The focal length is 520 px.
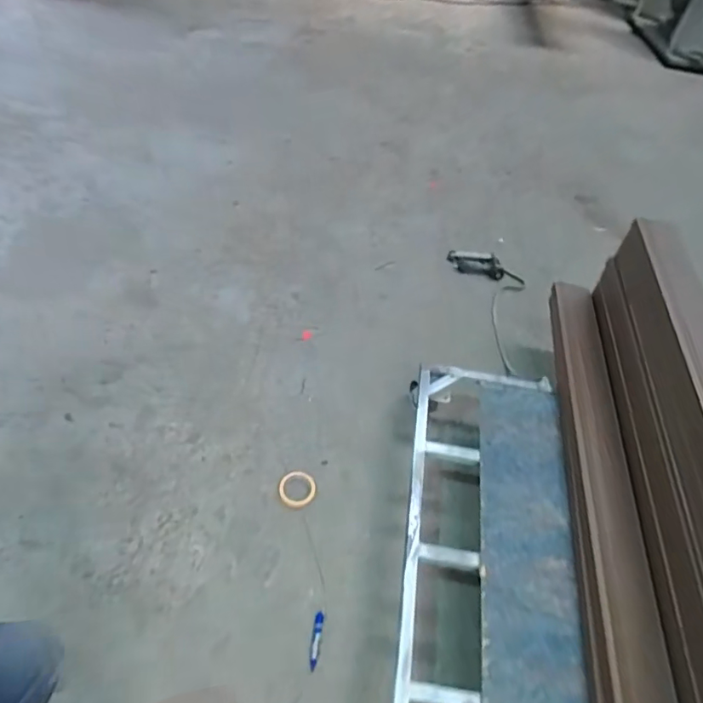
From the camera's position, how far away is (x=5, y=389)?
1.649 m

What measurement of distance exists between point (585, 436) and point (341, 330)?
920 millimetres

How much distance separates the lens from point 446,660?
4.368 feet

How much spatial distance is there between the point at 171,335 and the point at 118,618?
3.075 feet

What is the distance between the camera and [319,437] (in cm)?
166.1

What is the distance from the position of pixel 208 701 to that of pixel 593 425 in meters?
1.291

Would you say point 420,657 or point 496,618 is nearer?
point 496,618

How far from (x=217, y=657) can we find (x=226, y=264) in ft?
4.777

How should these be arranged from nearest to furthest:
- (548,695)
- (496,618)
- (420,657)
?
(548,695) → (496,618) → (420,657)

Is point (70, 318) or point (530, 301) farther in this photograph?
point (530, 301)

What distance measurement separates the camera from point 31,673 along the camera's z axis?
2.227 feet

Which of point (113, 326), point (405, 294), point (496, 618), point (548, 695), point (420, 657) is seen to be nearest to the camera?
point (548, 695)

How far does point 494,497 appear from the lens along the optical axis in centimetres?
137.2

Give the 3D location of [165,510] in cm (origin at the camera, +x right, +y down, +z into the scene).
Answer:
(-51.9, 44.3, 144.1)

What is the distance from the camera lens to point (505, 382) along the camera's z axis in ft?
5.341

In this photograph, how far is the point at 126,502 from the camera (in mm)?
1440

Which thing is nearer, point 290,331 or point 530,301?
point 290,331

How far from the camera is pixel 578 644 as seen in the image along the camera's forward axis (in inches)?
44.55

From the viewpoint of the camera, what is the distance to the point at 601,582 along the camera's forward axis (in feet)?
4.607

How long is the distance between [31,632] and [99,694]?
0.613 meters

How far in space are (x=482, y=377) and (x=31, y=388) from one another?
1444mm

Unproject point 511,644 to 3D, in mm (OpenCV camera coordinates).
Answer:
(351, 644, 1135)

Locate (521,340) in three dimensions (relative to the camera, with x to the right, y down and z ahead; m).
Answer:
(0.673, -0.046, 2.046)
